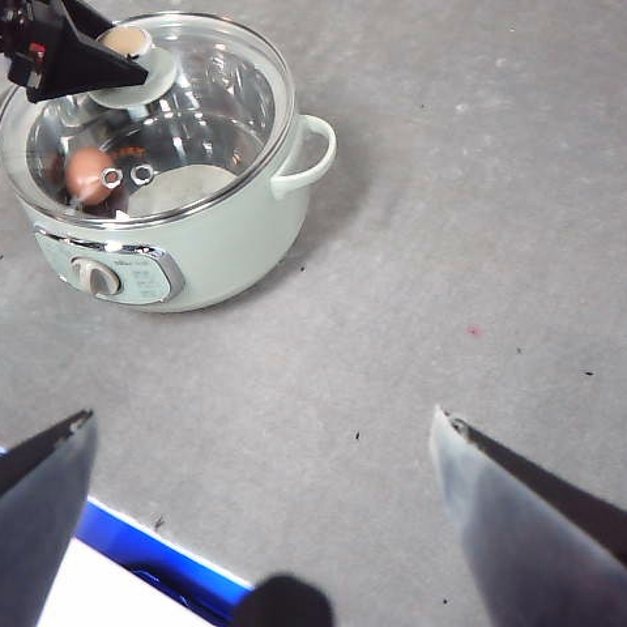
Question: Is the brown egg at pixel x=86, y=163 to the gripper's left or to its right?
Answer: Left.

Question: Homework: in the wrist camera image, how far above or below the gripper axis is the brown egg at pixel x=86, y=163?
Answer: Up 0.8 cm.

